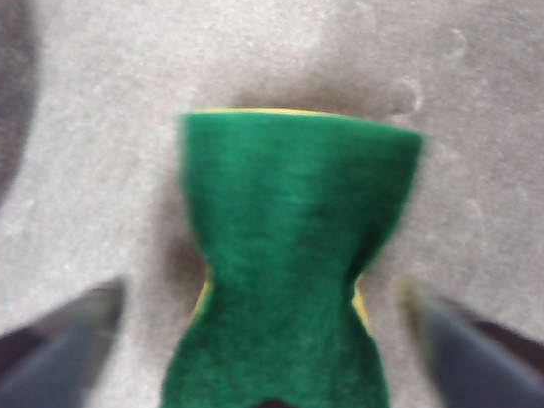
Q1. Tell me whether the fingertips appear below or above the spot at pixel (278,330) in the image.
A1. The fingertips appear above the spot at pixel (278,330) in the image.

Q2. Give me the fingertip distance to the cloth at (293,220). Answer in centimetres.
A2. 2.8 centimetres, roughly.

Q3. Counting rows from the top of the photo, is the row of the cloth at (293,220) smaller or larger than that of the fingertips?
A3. The row number is smaller for the cloth at (293,220).

